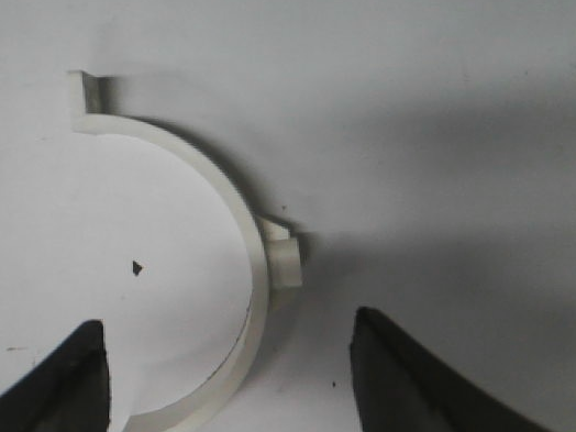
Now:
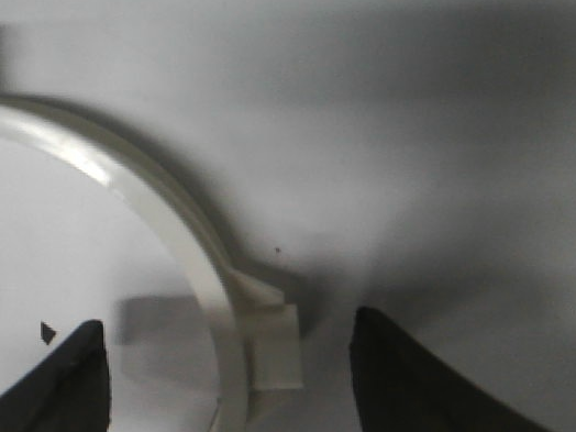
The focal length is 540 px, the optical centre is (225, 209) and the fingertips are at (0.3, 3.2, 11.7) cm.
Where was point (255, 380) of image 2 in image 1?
[273, 282]
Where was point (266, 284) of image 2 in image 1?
[278, 226]
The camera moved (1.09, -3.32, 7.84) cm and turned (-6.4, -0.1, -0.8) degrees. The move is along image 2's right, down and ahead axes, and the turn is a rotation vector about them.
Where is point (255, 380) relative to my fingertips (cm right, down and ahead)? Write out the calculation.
Match in image 1: (273, 282)
Lens distortion: small
Corrected for the turn = (273, 282) rotated by (6.4, 0.1, 0.8) degrees = (273, 222)
Parallax in y = 222 − 380 = -158 px
Pixels from centre = 222 − 209 = 13 px
Depth = (focal length × move down − pixels from centre × move ahead) ÷ parallax = (540 × (-3.32) − 13 × 7.84) ÷ (-158) = (-1792.8 − 101.92) ÷ (-158) = -1894.72 ÷ (-158) = 12.0 cm
Right of the camera = (x − centre x) × depth ÷ focal length = (255 − 225) × 12.0 ÷ 540 = 0.7 cm
Down from the camera = (y − centre y) × depth ÷ focal length = (380 − 209) × 12.0 ÷ 540 = 3.8 cm
Offset = (right, down, depth) − fingertips = (0.7, 3.8, 12.0) − (0.3, 3.2, 11.7) = (0.4, 0.6, 0.3) cm
Would closing now pinch that exact spot? yes
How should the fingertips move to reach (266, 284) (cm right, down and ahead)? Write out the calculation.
Match in image 1: (278, 226)
Lens distortion: small
Corrected for the turn = (278, 226) rotated by (6.4, 0.1, 0.8) degrees = (279, 166)
Parallax in y = 166 − 284 = -118 px
Pixels from centre = 166 − 209 = -43 px
Depth = (focal length × move down − pixels from centre × move ahead) ÷ parallax = (540 × (-3.32) − (-43) × 7.84) ÷ (-118) = (-1792.8 − (-337.12)) ÷ (-118) = -1455.68 ÷ (-118) = 12.3 cm
Right of the camera = (x − centre x) × depth ÷ focal length = (266 − 225) × 12.3 ÷ 540 = 0.9 cm
Down from the camera = (y − centre y) × depth ÷ focal length = (284 − 209) × 12.3 ÷ 540 = 1.7 cm
Offset = (right, down, depth) − fingertips = (0.9, 1.7, 12.3) − (0.3, 3.2, 11.7) = (0.6, -1.5, 0.6) cm
Would closing now pinch that exact spot? maybe
